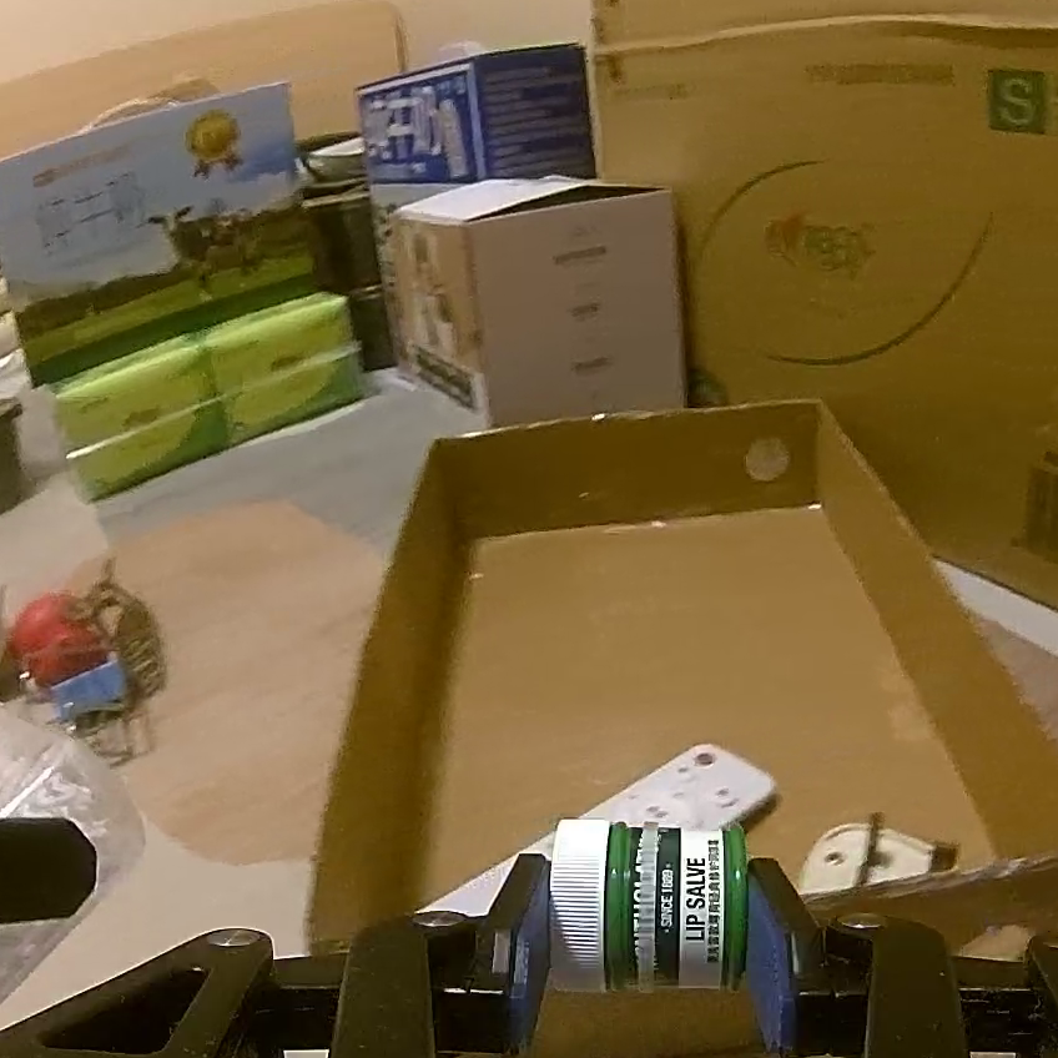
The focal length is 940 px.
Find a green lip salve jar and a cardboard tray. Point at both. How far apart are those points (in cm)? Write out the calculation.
Green lip salve jar: at (645, 905), depth: about 12.4 cm
Cardboard tray: at (603, 595), depth: about 45.8 cm
Offset in the image plane: about 6.7 cm
Depth offset = 45.8 - 12.4 = 33.4 cm
Straight-line distance = sqrt(offset in the image plane^2 + depth offset^2) = sqrt(6.7^2 + 33.4^2) = 34.1 cm
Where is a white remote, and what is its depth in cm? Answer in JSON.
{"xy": [708, 786], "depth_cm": 32.8}
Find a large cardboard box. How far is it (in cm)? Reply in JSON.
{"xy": [977, 105], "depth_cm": 32.9}
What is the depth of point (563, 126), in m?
0.57
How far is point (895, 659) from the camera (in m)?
0.40
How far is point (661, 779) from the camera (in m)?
0.33
